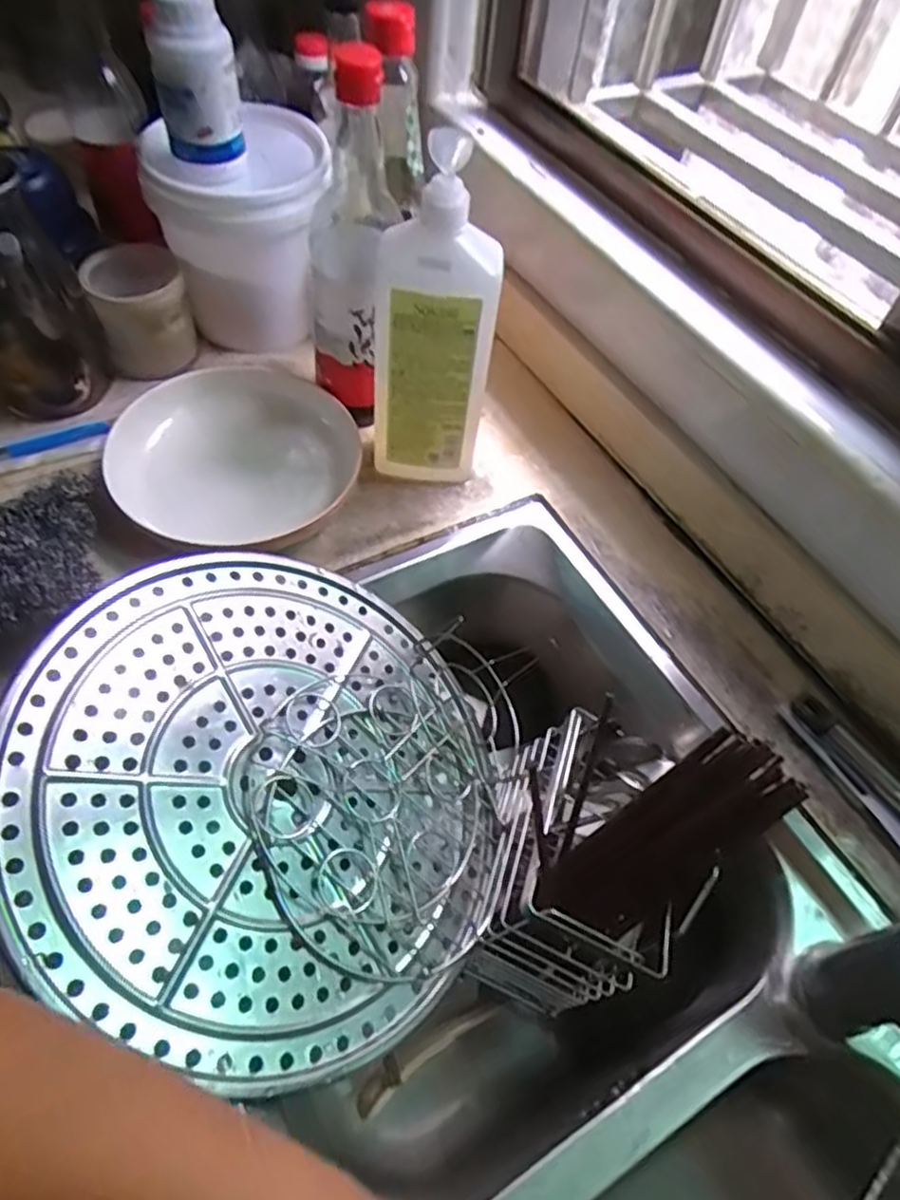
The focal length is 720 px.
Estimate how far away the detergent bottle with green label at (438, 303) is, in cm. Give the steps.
Endpoints: (456, 128), (416, 481)
Real span ~ 26.5 cm
Apparent span = sqrt((456 - 416)**2 + (481 - 128)**2) = 355 px
Depth = focal length * real span / apparent span = 720 * 26.5 / 355 = 53.7 cm
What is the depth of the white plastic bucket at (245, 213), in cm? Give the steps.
Endpoints: (245, 103), (245, 353)
Real span ~ 23.3 cm
Apparent span = 353 - 103 = 250 px
Depth = focal length * real span / apparent span = 720 * 23.3 / 250 = 67.1 cm
